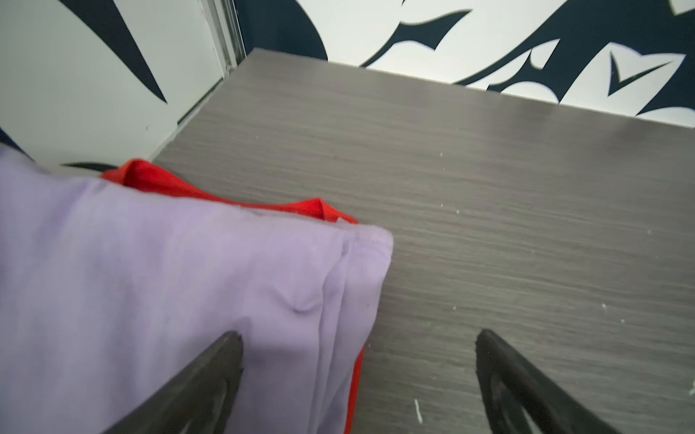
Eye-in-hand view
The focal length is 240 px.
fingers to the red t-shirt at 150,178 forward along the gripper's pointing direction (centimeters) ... 13.0
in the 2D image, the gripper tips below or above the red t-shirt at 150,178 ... below
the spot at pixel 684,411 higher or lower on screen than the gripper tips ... lower
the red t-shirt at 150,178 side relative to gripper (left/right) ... left
